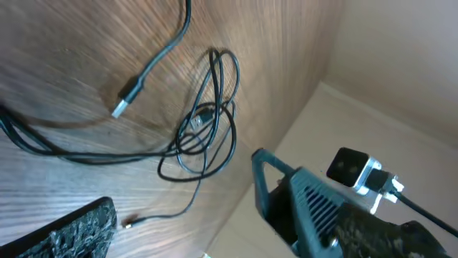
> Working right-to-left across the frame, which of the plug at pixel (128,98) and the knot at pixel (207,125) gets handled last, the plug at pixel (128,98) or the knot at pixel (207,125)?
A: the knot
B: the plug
B
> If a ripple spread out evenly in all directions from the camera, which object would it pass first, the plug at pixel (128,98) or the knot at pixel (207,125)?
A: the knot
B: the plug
B
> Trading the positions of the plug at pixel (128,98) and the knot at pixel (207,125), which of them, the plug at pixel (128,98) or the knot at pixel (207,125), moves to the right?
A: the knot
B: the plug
B
